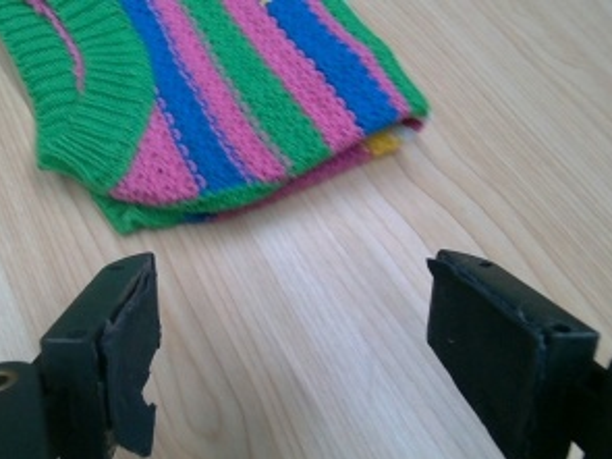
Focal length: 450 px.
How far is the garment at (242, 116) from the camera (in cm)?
15.9
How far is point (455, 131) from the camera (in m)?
0.19
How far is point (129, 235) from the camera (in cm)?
14.8
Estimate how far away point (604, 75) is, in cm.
22.8
